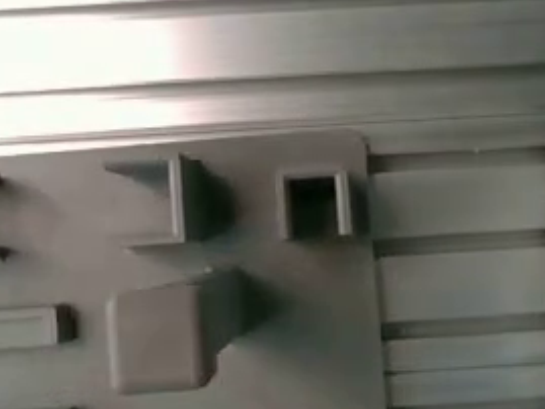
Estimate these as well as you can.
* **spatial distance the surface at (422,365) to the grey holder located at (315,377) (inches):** 2.0
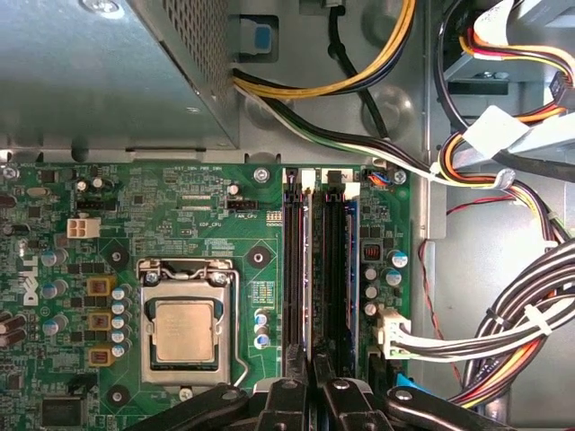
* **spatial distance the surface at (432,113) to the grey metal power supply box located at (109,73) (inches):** 6.5
